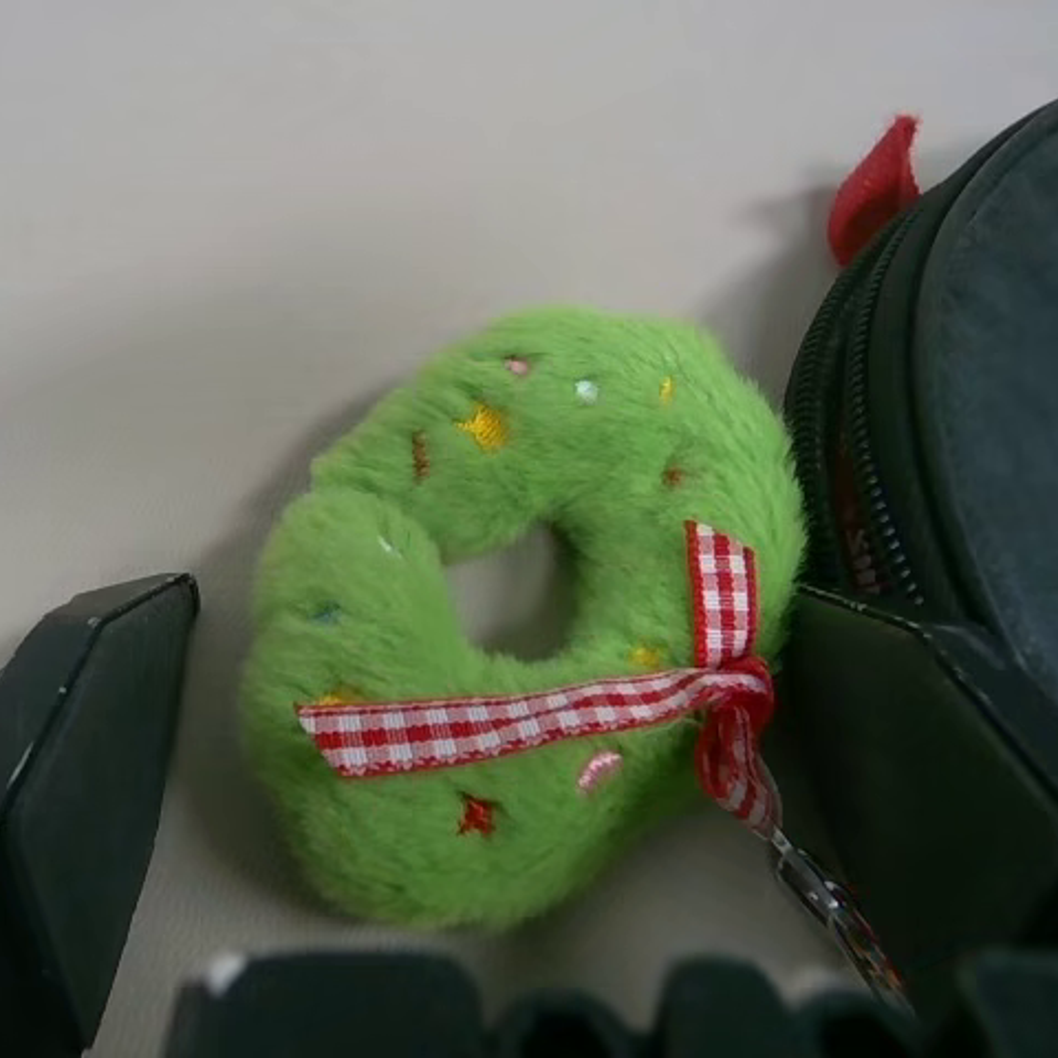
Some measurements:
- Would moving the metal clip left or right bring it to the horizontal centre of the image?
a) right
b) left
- b) left
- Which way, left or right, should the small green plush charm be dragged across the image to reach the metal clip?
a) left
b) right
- b) right
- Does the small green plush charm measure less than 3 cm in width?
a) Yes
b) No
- b) No
